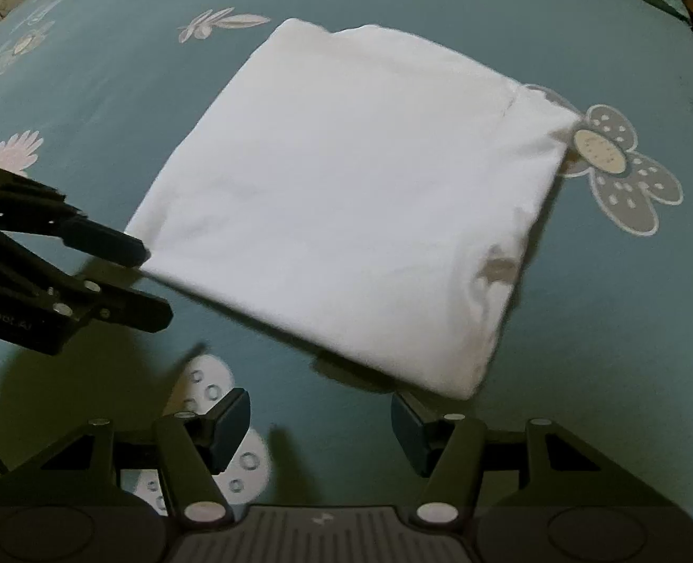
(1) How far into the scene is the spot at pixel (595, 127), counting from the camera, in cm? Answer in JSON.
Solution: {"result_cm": 27.7}
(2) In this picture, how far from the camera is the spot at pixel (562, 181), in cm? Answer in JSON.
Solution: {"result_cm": 24.6}
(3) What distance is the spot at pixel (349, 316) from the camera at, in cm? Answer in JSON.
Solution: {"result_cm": 19.2}
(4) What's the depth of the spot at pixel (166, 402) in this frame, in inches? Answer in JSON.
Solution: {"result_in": 7.5}
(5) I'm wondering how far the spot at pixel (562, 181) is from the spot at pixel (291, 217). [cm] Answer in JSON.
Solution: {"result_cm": 19.0}
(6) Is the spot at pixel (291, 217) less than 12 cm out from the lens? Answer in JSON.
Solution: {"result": false}
